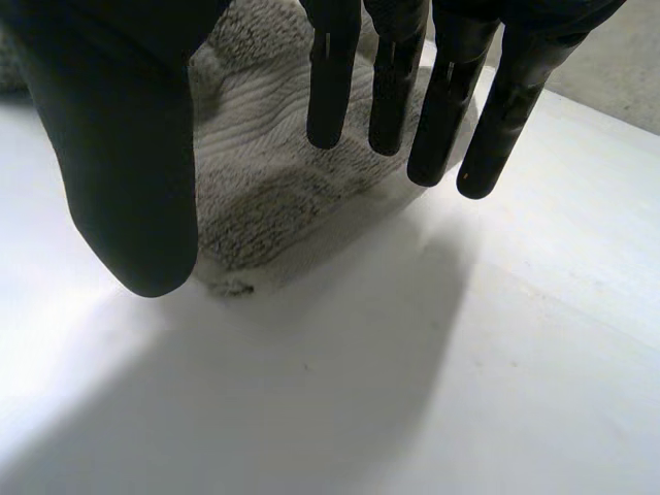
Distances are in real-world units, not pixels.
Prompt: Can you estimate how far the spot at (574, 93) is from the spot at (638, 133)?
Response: 4.0 inches

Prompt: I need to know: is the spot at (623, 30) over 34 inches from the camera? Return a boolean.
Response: false

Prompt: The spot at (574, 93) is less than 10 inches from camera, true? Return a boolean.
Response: false

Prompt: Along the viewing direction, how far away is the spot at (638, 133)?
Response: 21.7 inches

